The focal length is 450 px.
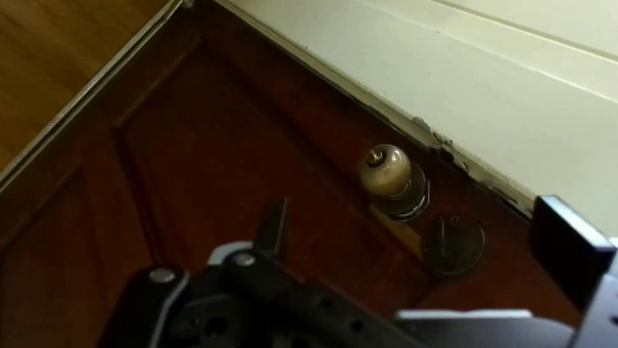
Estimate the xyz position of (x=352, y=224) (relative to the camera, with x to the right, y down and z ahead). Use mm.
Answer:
(52, 60, 542)

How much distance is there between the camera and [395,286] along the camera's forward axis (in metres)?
0.471

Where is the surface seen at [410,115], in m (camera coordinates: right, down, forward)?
(0.115, -0.066, 0.510)

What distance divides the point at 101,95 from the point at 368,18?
82.6 cm

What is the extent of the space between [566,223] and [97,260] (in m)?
0.789

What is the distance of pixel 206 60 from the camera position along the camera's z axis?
97.2cm

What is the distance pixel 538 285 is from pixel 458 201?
0.365 ft

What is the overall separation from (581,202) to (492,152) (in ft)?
0.302

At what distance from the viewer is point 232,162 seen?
73.6cm

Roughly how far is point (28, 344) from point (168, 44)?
0.702 m

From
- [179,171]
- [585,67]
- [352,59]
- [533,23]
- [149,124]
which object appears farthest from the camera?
[149,124]

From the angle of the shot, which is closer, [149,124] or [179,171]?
[179,171]

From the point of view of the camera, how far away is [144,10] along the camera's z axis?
1199 millimetres

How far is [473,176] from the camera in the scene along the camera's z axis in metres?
0.473

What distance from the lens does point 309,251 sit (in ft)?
1.830

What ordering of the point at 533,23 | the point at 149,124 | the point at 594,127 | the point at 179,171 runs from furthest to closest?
the point at 149,124, the point at 179,171, the point at 533,23, the point at 594,127

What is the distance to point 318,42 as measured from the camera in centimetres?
68.6

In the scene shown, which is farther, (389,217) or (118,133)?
(118,133)

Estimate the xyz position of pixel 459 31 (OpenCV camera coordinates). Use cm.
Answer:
(18.2, -17.2, 53.5)

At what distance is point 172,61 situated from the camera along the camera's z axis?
3.464 ft

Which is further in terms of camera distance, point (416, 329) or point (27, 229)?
point (27, 229)

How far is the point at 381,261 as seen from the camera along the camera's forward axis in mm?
495

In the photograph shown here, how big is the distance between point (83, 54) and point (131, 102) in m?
0.262
